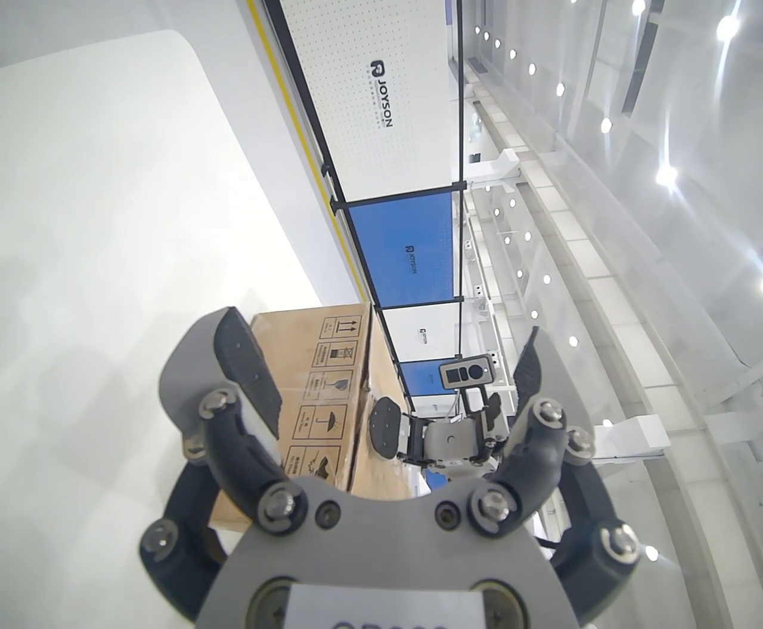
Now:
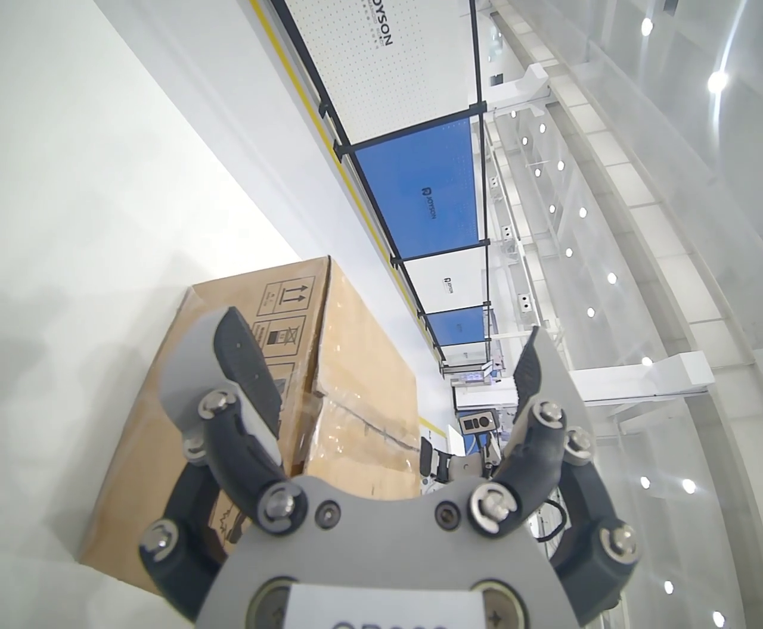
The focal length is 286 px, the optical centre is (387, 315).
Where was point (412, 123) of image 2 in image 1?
[402, 191]
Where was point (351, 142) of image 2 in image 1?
[347, 199]
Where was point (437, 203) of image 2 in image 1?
[418, 260]
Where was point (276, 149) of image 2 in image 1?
[281, 199]
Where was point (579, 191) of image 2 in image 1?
[543, 260]
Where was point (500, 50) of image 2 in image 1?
[479, 133]
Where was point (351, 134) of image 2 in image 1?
[347, 193]
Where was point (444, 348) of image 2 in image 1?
[415, 398]
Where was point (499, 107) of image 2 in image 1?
[476, 181]
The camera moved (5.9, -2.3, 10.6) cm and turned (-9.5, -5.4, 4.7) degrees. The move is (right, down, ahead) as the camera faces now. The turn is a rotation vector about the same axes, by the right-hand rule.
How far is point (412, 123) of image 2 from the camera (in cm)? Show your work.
In image 1: (402, 191)
Lens distortion: small
Without the rotation = (402, 191) rotated by (9.5, 5.4, -4.7) degrees = (419, 126)
Parallax in x = 419 − 412 = 7 px, too small to triangulate
Depth ≈ 208.2 cm
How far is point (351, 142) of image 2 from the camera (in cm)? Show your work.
In image 1: (347, 199)
Lens distortion: small
Without the rotation = (347, 199) rotated by (9.5, 5.4, -4.7) degrees = (360, 144)
Parallax in x = 360 − 351 = 9 px, too small to triangulate
Depth ≈ 220.5 cm
